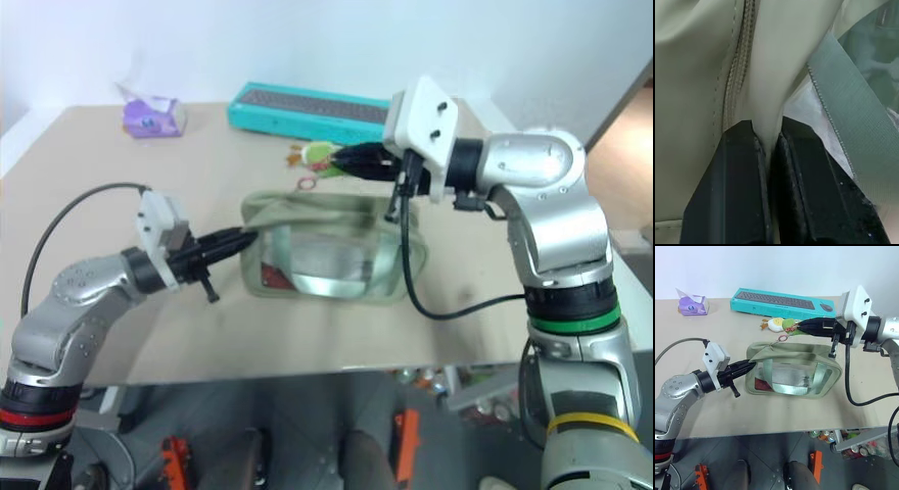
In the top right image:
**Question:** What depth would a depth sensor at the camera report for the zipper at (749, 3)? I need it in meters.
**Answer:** 0.099 meters

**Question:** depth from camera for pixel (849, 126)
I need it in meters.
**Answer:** 0.116 meters

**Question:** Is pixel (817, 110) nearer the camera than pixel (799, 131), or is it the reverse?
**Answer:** pixel (799, 131)

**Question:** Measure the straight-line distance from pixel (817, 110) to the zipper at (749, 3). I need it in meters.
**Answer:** 0.039 meters

